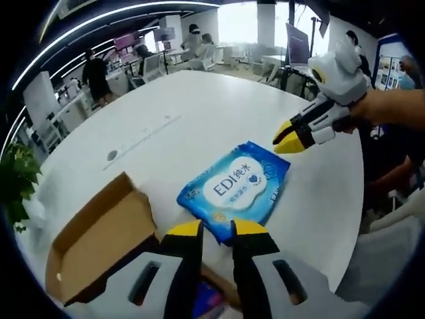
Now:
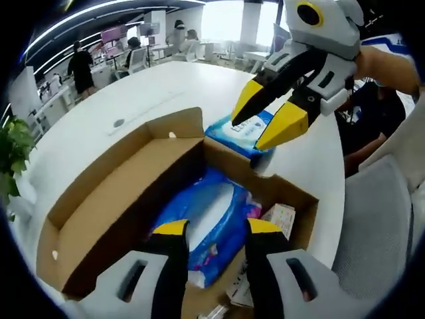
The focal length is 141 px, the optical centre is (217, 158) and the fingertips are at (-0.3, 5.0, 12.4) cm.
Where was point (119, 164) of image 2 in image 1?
[109, 208]
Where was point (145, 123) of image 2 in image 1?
[123, 173]
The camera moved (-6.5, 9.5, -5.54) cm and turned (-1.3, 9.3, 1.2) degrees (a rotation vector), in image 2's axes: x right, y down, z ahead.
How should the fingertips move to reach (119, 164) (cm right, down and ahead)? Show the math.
In image 1: (109, 208)
Lens distortion: too large to triangulate
Depth ≈ 21.4 cm
Right of the camera ≈ -18.3 cm
Down from the camera ≈ 1.1 cm
Offset = (right, down, depth) - fingertips = (-18.3, 1.1, 21.4) - (-0.3, 5.0, 12.4) = (-18.0, -3.9, 9.0) cm
Is that point where the fingertips would close? no
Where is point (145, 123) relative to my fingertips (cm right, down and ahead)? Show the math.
In image 1: (123, 173)
Lens distortion: too large to triangulate
Depth ≈ 24.7 cm
Right of the camera ≈ -14.3 cm
Down from the camera ≈ -7.0 cm
Offset = (right, down, depth) - fingertips = (-14.3, -7.0, 24.7) - (-0.3, 5.0, 12.4) = (-14.0, -12.0, 12.3) cm
Is that point where the fingertips would close? no
